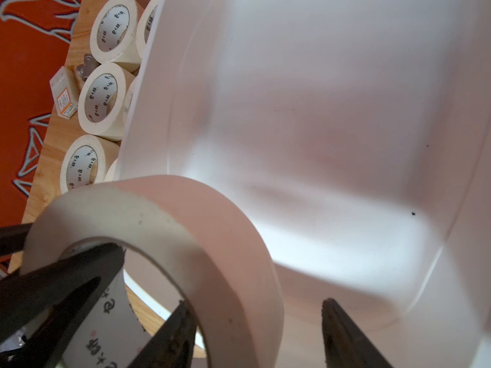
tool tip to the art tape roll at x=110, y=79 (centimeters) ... 43.1
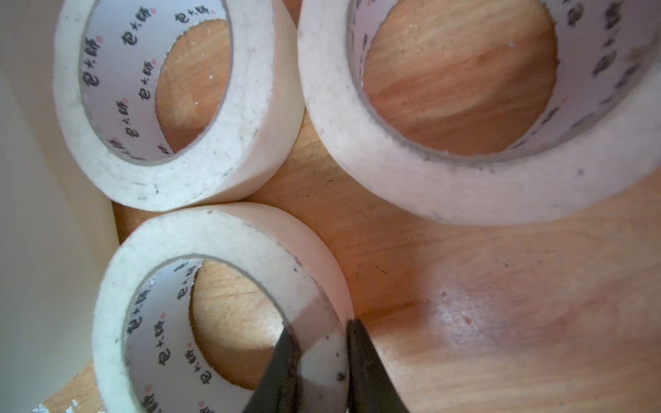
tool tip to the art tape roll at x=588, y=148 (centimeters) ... 10.1
